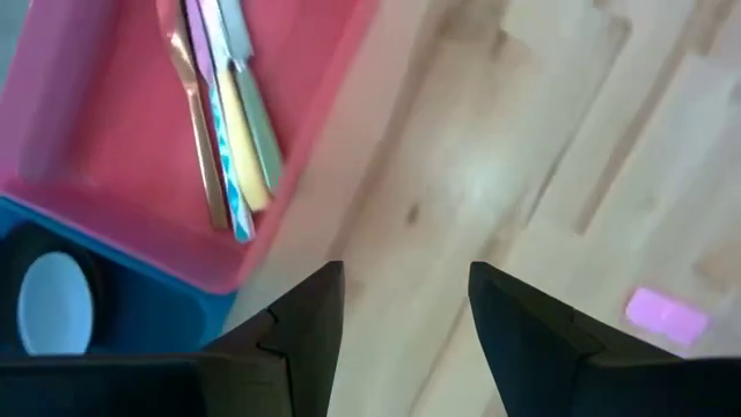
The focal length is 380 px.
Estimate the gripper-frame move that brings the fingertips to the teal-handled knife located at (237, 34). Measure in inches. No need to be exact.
left 4 inches, up 3 inches and forward 8 inches

